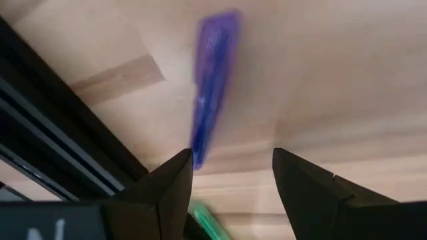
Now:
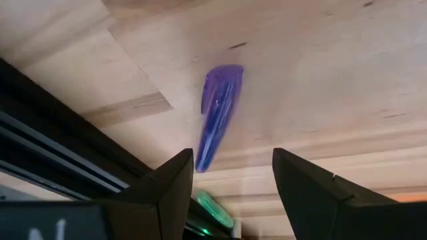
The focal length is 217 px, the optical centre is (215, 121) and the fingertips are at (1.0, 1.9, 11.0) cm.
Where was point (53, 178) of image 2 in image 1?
[47, 171]
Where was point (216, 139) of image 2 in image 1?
[210, 121]
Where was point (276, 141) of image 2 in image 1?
[277, 134]
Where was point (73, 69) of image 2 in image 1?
[62, 24]
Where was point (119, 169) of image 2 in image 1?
[110, 163]
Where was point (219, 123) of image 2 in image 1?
[214, 97]
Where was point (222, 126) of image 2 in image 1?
[216, 102]
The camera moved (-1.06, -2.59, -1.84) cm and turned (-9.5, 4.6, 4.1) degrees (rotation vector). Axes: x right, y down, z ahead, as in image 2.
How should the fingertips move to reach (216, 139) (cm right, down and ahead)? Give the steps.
Match in image 1: (210, 121)
Lens distortion: small
With the camera's turn undone = (210, 121) rotated by (9.5, -4.6, -4.1) degrees = (191, 86)
Parallax in y = 86 - 139 = -53 px
Pixels from centre = 86 - 121 = -35 px
Depth = (focal length · move down - pixels from centre · move ahead) / parallax = (217 · (-2.59) - (-35) · (-1.84)) / (-53) = (-562.03 - 64.4) / (-53) = -626.43 / (-53) = 11.8 cm
Right of the camera = (x - centre x) · depth / focal length = (216 - 215) · 11.8 / 217 = 0.1 cm
Down from the camera = (y - centre y) · depth / focal length = (139 - 121) · 11.8 / 217 = 1.0 cm
From the fingertips = (right, down, depth) - fingertips = (0.1, 1.0, 11.8) - (1.0, 1.9, 11.0) = (-0.9, -0.9, 0.8) cm
Is that point where the fingertips would close? maybe
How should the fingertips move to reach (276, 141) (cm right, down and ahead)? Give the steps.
Match in image 1: (277, 134)
Lens distortion: small
With the camera's turn undone = (277, 134) rotated by (9.5, -4.6, -4.1) degrees = (258, 94)
Parallax in y = 94 - 141 = -47 px
Pixels from centre = 94 - 121 = -27 px
Depth = (focal length · move down - pixels from centre · move ahead) / parallax = (217 · (-2.59) - (-27) · (-1.84)) / (-47) = (-562.03 - 49.68) / (-47) = -611.71 / (-47) = 13.0 cm
Right of the camera = (x - centre x) · depth / focal length = (276 - 215) · 13.0 / 217 = 3.7 cm
Down from the camera = (y - centre y) · depth / focal length = (141 - 121) · 13.0 / 217 = 1.2 cm
From the fingertips = (right, down, depth) - fingertips = (3.7, 1.2, 13.0) - (1.0, 1.9, 11.0) = (2.7, -0.7, 2.0) cm
Is that point where the fingertips would close? no
